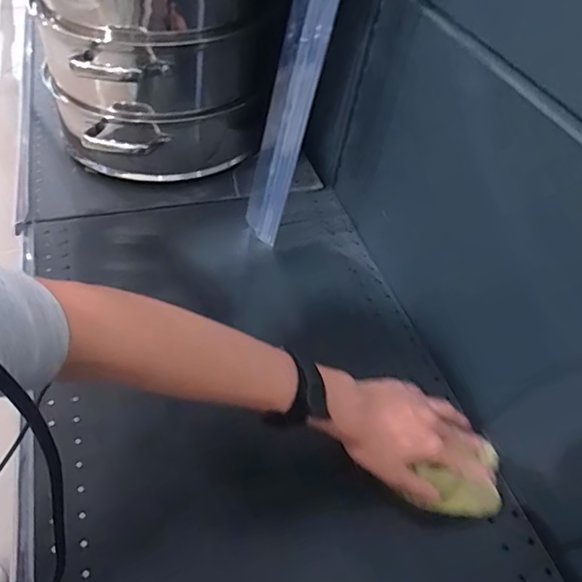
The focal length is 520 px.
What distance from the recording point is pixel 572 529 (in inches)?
18.41

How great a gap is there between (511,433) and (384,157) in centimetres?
37.8

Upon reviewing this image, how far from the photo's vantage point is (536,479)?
0.501m

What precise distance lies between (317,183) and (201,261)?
0.258 meters

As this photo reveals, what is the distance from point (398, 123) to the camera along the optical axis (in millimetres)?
687

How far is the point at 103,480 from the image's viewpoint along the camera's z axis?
1.511 ft

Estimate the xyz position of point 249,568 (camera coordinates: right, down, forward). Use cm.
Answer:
(-3.9, 24.6, 43.7)

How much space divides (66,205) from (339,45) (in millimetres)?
441

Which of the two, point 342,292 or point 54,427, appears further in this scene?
point 342,292

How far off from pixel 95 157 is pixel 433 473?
2.129 ft

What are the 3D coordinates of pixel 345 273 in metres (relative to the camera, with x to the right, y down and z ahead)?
(0.063, -0.019, 0.712)

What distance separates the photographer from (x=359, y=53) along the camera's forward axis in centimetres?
72.7

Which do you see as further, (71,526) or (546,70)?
(546,70)

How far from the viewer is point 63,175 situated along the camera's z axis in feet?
2.556

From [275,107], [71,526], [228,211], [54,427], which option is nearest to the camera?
[71,526]

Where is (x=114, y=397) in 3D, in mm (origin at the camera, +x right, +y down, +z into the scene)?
(-192, 114, 518)

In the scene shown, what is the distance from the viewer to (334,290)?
0.684m

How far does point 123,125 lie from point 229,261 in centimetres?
25.2

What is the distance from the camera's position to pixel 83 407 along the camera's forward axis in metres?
0.507

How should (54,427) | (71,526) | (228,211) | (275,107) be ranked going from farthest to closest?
(228,211), (275,107), (54,427), (71,526)

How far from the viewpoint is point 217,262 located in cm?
70.2

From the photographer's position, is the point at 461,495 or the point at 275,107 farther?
the point at 275,107

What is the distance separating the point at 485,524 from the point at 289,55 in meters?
0.527
